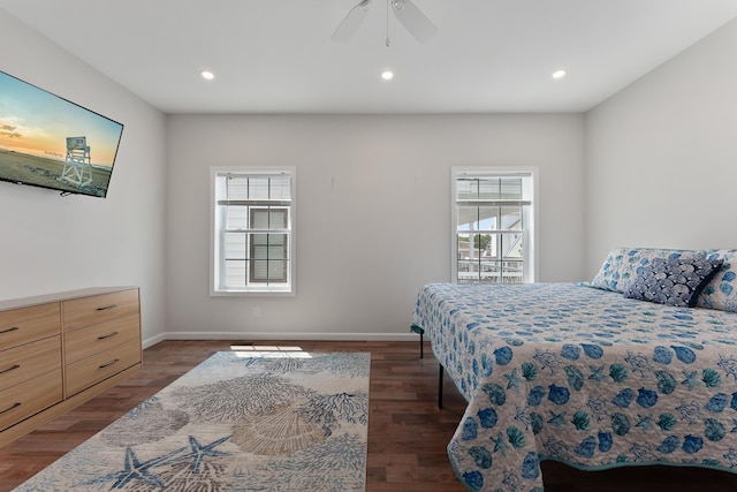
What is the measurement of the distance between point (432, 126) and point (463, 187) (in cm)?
82

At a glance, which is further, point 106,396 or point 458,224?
point 458,224

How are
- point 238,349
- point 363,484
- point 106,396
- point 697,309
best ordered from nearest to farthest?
point 363,484, point 697,309, point 106,396, point 238,349

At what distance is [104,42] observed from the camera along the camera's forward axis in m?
2.56

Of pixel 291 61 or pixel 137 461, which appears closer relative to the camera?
pixel 137 461

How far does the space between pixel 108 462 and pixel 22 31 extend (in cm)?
293

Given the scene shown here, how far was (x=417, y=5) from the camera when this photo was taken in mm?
2166

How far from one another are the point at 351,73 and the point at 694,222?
3.08 meters

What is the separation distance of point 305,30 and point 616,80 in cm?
290

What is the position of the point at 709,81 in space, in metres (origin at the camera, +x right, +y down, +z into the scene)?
(2.56, -1.23, 2.48)

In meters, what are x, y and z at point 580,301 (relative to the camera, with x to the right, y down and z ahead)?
(1.46, 0.38, 2.28)

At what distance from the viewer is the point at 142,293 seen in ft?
11.7

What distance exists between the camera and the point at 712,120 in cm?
247

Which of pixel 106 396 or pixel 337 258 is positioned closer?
pixel 106 396

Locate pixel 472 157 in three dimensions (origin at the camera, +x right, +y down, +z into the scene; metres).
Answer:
(1.24, -1.05, 3.94)

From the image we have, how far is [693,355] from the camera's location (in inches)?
47.6

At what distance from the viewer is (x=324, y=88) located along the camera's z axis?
130 inches

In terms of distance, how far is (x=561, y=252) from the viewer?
3.93 meters

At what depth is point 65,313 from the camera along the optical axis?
2.24 metres

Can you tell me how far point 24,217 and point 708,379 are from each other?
394cm

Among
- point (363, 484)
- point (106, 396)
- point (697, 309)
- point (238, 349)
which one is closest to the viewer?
point (363, 484)

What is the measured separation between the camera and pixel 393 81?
3.16 meters

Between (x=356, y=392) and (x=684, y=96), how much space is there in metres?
3.51
